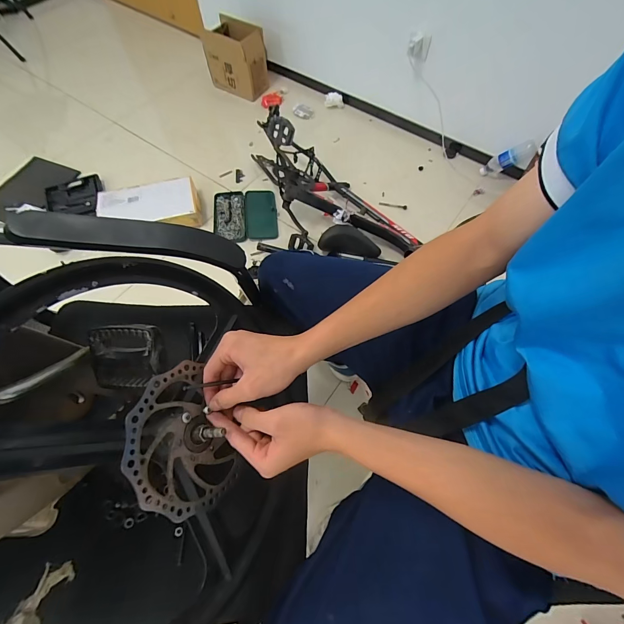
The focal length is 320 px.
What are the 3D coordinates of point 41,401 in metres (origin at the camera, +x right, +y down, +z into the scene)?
(-0.276, 0.092, 0.341)

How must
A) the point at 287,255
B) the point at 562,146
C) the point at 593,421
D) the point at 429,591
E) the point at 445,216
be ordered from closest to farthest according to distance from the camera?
1. the point at 562,146
2. the point at 593,421
3. the point at 429,591
4. the point at 287,255
5. the point at 445,216

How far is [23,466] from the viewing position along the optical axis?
270 mm

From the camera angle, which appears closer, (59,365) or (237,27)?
(59,365)

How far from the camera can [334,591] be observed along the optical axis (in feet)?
1.20

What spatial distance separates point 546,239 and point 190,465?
39.4cm

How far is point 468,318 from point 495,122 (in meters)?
1.74

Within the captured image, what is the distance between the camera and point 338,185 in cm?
127.9

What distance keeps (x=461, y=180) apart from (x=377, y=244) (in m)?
0.57

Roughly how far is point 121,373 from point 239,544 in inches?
10.49

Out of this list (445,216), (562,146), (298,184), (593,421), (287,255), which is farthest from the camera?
(445,216)

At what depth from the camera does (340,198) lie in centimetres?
127.7

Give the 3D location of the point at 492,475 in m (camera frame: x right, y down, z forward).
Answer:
(0.167, 0.151, 0.289)

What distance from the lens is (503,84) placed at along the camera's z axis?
4.979 feet

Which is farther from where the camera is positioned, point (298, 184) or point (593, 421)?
point (298, 184)

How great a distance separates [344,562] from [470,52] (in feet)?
6.06

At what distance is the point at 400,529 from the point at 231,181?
1.35m

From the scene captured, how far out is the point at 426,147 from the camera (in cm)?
149.0

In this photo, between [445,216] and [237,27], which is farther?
[237,27]

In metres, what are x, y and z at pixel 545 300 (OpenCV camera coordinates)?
(0.208, -0.010, 0.276)

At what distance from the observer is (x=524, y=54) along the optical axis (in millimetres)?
1448

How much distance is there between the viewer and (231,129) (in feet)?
5.83

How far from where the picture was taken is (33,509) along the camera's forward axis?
0.34 metres
